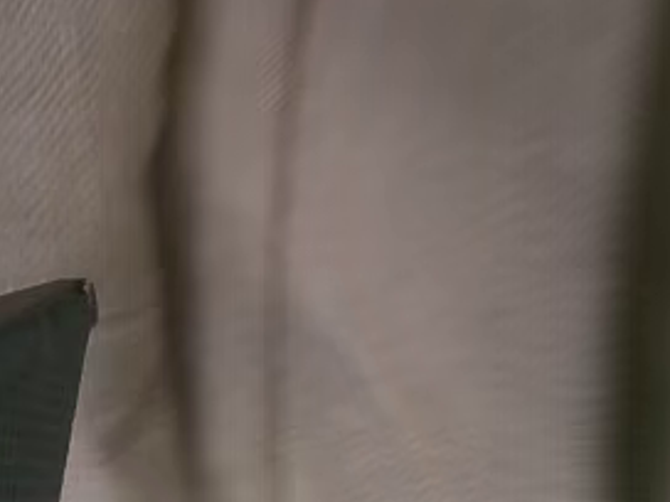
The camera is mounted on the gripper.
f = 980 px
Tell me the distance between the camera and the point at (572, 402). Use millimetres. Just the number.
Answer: 99
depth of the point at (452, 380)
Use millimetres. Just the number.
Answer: 107
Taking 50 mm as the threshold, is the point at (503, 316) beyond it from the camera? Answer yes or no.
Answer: Yes.
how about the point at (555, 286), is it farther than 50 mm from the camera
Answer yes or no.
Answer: Yes.
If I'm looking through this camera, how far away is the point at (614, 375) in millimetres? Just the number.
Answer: 100
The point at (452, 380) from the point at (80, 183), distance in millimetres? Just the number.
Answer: 48
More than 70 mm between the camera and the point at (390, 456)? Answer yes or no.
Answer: Yes.
